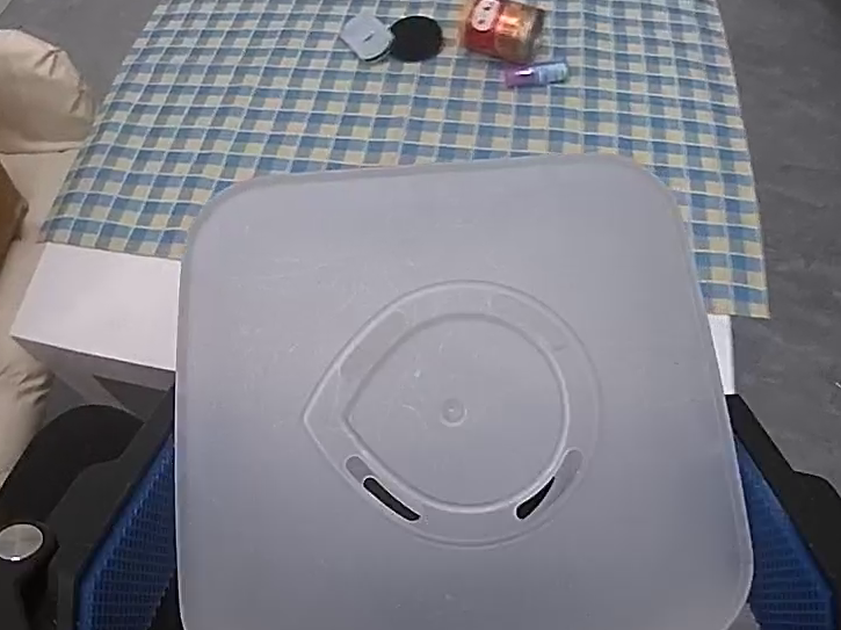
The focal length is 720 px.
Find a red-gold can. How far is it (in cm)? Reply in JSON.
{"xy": [504, 23], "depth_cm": 61.0}
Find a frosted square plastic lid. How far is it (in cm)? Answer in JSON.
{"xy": [458, 415], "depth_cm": 9.8}
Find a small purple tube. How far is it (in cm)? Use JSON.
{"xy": [535, 73], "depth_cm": 63.3}
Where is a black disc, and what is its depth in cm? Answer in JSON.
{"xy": [414, 38], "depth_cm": 66.4}
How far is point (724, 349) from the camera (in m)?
0.48
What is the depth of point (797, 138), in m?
1.20
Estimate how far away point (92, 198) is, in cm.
56.7
